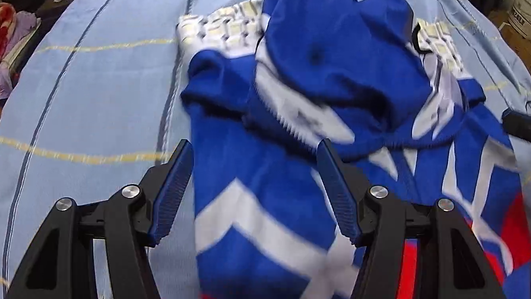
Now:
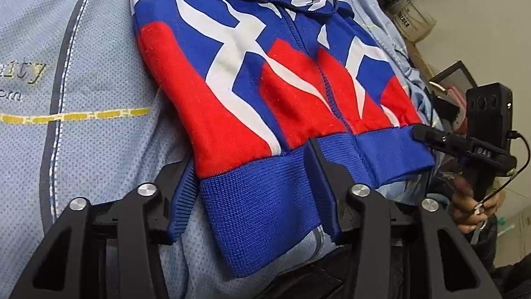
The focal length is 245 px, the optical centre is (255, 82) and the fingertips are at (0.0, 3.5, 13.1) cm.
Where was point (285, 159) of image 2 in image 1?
out of view
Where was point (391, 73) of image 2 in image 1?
[518, 189]
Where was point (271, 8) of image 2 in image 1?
[385, 165]
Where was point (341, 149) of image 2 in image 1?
out of view
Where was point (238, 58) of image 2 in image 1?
out of view
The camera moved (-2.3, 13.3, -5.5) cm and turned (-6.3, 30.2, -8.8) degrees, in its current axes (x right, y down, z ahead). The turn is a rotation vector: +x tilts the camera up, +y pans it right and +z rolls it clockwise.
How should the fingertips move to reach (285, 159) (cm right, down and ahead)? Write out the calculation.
Same point in image 1: out of view, so can't triangulate
Depth ≈ 12.3 cm
Right of the camera = (x - centre x) · depth / focal length = (285 - 255) · 12.3 / 245 = 1.5 cm
Down from the camera = (y - centre y) · depth / focal length = (159 - 82) · 12.3 / 245 = 3.9 cm
From the fingertips = (right, down, depth) - fingertips = (1.5, 3.9, 12.3) - (0.0, 3.5, 13.1) = (1.5, 0.4, -0.8) cm
Between the fingers? yes
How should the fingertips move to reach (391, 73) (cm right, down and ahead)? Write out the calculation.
Same point in image 1: (518, 189)
Lens distortion: too large to triangulate
Depth ≈ 30.9 cm
Right of the camera ≈ 19.2 cm
Down from the camera ≈ -1.3 cm
From the fingertips = (right, down, depth) - fingertips = (19.2, -1.3, 30.9) - (0.0, 3.5, 13.1) = (19.2, -4.8, 17.8) cm
Between the fingers? no
